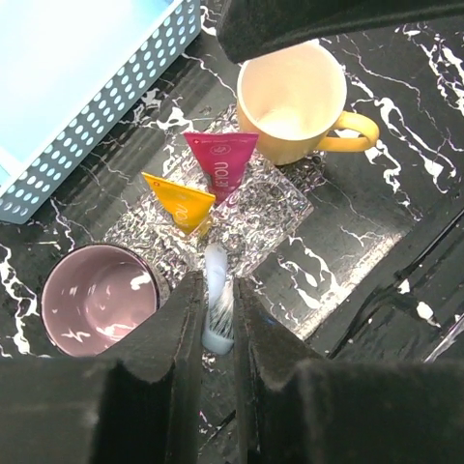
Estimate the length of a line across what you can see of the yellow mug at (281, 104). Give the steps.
Actual size ≈ 8.2 cm
Endpoints: (237, 112), (346, 94)
Size in the image = sqrt((346 - 237)^2 + (112 - 94)^2) = 110 px
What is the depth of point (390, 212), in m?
0.403
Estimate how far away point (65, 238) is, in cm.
40.3
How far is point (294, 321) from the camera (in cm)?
39.1
